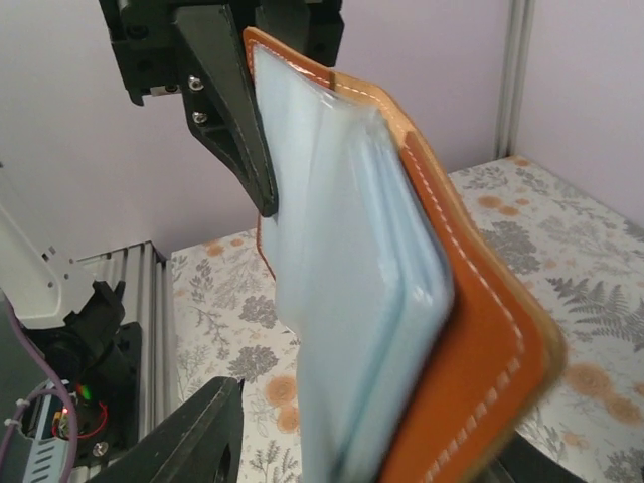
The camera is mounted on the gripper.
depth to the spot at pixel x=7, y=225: 37 cm
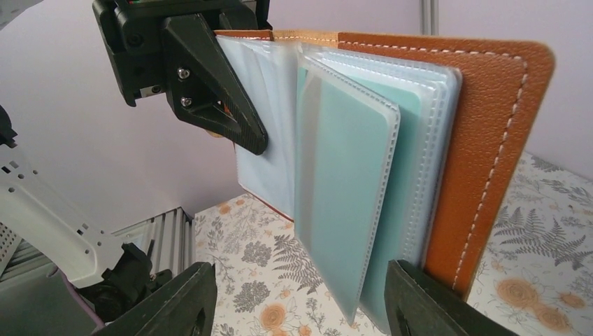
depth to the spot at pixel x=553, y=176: 54 cm
